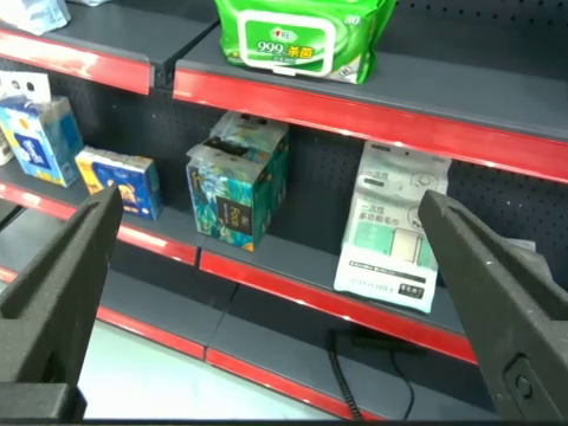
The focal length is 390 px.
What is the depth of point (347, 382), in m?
1.02
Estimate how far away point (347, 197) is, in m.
0.91
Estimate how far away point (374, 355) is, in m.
1.06
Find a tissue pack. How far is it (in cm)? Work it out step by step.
Pixel: (109, 169)
Edges: (83, 176), (159, 190)
Apparent span = √((159 − 83)² + (190 − 176)²) = 77 px
Actual span ≈ 18.6 cm
Distance from the camera = focal length × actual span / apparent span = 390 × 18.6 / 77 = 94.2 cm
